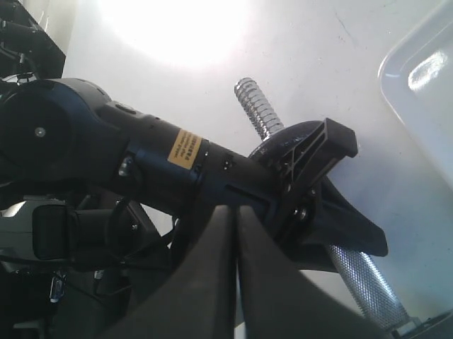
1. From this photo, how wide is the yellow label at (183, 148) in mm? Tell me briefly.
Just about 15 mm.
